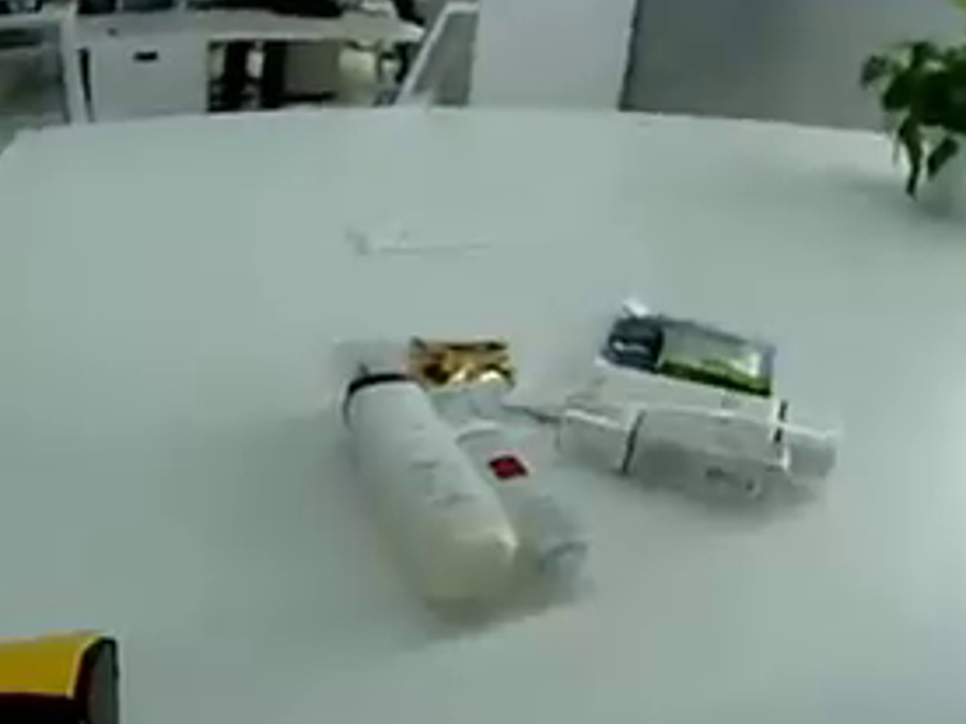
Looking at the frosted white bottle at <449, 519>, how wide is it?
The frosted white bottle at <449, 519> has a width of 4.8cm.
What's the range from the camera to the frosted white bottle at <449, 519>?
Looking through the camera, the frosted white bottle at <449, 519> is about 29.0cm away.
